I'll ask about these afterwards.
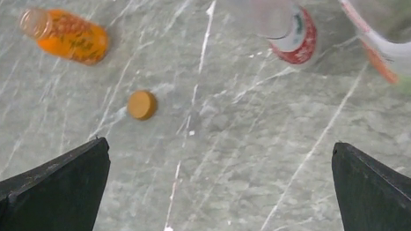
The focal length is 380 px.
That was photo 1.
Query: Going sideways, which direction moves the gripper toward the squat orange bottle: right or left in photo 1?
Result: Left.
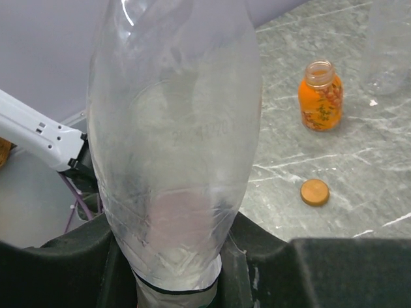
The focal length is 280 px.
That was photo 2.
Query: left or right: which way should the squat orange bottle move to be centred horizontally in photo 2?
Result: Left.
